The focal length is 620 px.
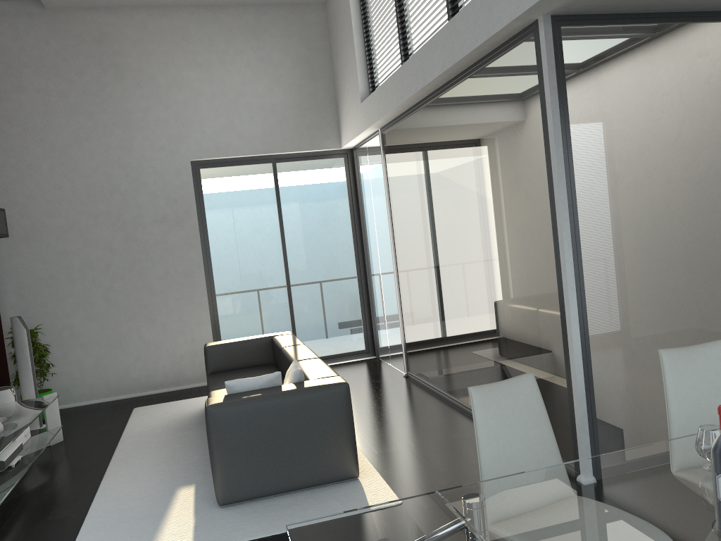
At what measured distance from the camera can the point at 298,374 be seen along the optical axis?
4.19 meters

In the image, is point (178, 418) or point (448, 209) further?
point (178, 418)

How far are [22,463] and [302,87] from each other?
510 cm

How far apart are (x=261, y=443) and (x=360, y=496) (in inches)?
27.3

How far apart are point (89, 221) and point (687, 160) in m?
6.12

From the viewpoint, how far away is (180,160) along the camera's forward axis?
7396mm

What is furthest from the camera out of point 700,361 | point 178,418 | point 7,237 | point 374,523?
point 7,237

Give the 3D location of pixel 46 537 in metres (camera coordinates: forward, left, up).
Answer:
(3.76, 1.89, -1.60)

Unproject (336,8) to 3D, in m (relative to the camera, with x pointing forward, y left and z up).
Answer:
(7.27, 0.28, 3.05)

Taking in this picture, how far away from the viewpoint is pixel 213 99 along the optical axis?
24.5 feet

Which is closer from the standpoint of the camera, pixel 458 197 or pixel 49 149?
pixel 458 197

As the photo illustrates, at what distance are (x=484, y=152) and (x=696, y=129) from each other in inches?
51.6

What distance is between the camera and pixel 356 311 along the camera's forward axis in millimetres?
8108

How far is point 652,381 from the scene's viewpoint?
3.75 m

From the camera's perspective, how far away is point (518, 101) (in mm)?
3867

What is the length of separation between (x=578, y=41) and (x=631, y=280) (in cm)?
141

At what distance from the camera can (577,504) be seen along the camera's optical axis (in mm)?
1842

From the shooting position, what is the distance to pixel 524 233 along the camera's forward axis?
13.1ft

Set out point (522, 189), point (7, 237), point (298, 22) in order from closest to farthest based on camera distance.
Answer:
point (522, 189) → point (7, 237) → point (298, 22)

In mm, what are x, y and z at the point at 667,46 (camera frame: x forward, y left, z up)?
(3705, -1820, 1327)

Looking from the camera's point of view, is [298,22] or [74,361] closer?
[74,361]

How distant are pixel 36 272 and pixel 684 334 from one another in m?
6.51

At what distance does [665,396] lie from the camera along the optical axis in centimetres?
265
